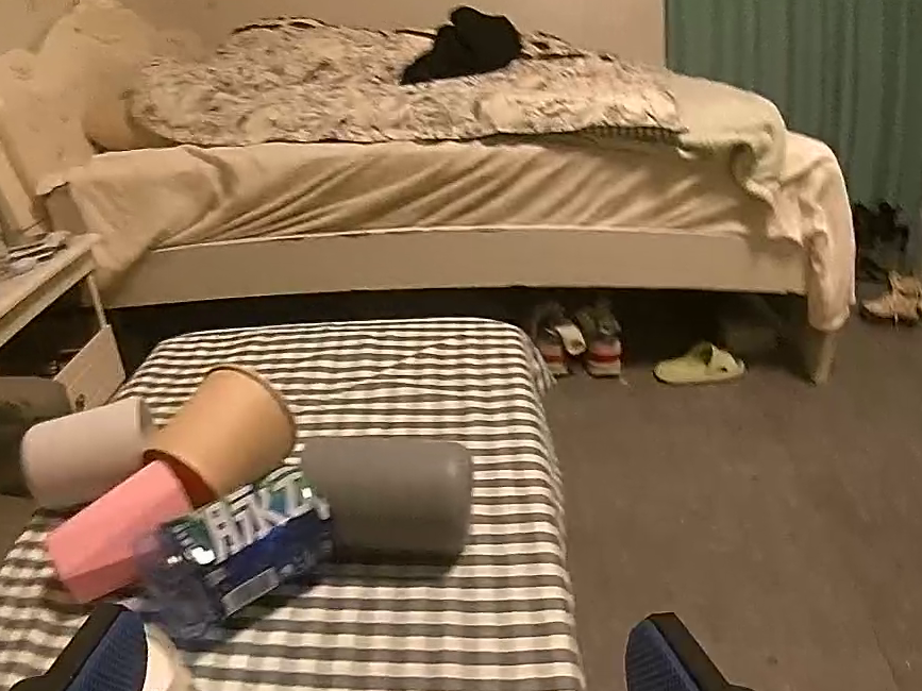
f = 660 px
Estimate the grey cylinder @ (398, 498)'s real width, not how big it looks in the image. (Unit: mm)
85mm
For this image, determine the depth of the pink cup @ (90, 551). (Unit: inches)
14.7in
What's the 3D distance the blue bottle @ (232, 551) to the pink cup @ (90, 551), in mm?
102mm
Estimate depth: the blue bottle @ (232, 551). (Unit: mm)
349mm
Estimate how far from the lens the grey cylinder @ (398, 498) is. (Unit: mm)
383mm
